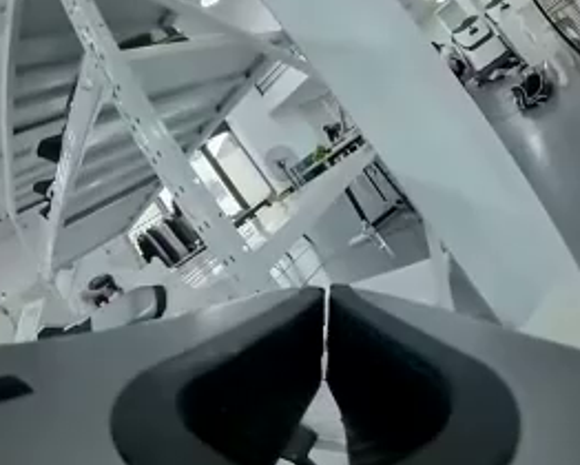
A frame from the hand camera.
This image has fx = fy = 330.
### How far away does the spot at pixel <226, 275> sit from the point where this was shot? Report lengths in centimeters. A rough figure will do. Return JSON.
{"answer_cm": 52}

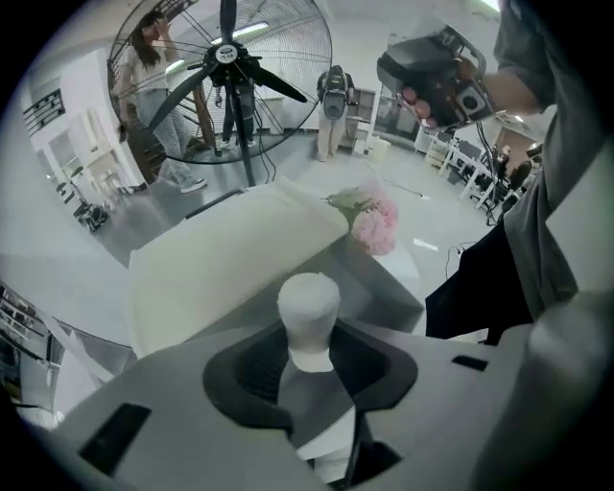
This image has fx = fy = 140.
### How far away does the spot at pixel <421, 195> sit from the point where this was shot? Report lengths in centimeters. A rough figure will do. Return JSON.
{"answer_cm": 159}

